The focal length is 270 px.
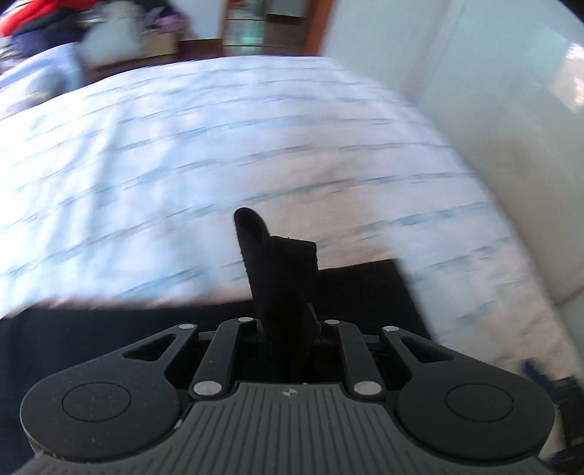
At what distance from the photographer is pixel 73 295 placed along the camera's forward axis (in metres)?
0.17

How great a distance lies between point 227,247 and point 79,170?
0.691ft

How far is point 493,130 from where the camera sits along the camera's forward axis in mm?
529

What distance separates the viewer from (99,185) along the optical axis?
234 millimetres

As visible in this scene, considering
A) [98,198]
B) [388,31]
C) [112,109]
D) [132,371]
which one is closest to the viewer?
[132,371]

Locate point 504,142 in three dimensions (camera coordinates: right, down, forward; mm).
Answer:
(568, -273, 510)

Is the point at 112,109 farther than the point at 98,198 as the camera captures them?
Yes

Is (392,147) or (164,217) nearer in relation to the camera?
(164,217)

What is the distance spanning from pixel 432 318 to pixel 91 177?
1.235 ft

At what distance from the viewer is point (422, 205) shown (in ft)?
0.97

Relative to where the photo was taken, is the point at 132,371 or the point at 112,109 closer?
the point at 132,371

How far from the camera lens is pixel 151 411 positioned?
0.05 meters

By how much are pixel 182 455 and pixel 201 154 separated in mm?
291

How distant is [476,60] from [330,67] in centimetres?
45.8

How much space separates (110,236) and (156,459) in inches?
8.86

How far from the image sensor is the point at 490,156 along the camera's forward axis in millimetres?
564

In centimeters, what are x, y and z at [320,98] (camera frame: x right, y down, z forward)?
(5.2, -23.7, 39.2)

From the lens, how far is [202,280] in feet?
0.68

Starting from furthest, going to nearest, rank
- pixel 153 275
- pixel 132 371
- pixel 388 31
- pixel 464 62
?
pixel 388 31 > pixel 464 62 > pixel 153 275 > pixel 132 371

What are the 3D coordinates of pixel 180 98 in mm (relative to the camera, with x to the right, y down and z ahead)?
(-159, -218, 340)

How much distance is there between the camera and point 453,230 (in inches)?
11.17

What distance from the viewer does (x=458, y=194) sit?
324 mm

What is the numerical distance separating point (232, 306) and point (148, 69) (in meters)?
0.48
